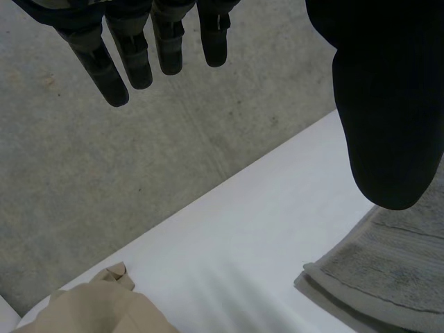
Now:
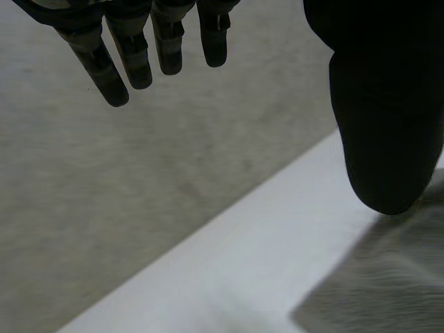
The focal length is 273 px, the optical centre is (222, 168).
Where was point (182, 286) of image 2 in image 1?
[215, 219]
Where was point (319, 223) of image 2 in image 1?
[342, 167]
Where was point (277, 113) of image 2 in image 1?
[306, 71]
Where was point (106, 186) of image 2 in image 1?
[145, 135]
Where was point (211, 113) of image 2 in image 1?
[242, 69]
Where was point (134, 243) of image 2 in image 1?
[170, 188]
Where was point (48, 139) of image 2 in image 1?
[94, 89]
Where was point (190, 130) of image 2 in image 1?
[221, 85]
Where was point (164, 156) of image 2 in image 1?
[197, 109]
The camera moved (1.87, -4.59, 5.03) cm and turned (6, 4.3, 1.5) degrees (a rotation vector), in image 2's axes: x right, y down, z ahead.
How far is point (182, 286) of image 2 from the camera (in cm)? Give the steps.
Match in image 1: (215, 219)
Lens distortion: small
With the camera's turn undone = (215, 219) rotated by (-6, -4.3, -1.5) degrees = (196, 250)
Parallax in y = 250 - 286 = -36 px
Pixels from centre = 250 - 168 = 82 px
Depth = (focal length × move down - pixels from centre × move ahead) / parallax = (273 × (-4.59) - 82 × 5.03) / (-36) = (-1253.07 - 412.46) / (-36) = -1665.53 / (-36) = 46.3 cm
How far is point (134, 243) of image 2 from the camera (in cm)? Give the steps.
Match in image 1: (170, 188)
Lens distortion: small
With the camera's turn undone = (170, 188) rotated by (-6, -4.3, -1.5) degrees = (148, 219)
Parallax in y = 219 - 243 = -24 px
Pixels from centre = 219 - 168 = 51 px
Depth = (focal length × move down - pixels from centre × move ahead) / parallax = (273 × (-4.59) - 51 × 5.03) / (-24) = (-1253.07 - 256.53) / (-24) = -1509.6 / (-24) = 62.9 cm
